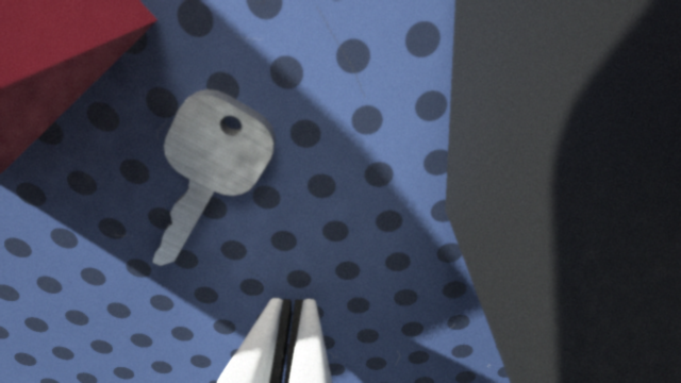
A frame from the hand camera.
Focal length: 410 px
Q1. I'm wondering how far point [315, 357] is from the key at [212, 159].
A1. Approximately 4.2cm.

Q2. Please tell me whether point [527, 46] or point [64, 239] is farther from the camera.
A2. Point [64, 239].

Q3. Depth reading at the key at [212, 159]?
A3. Approximately 7.7cm.

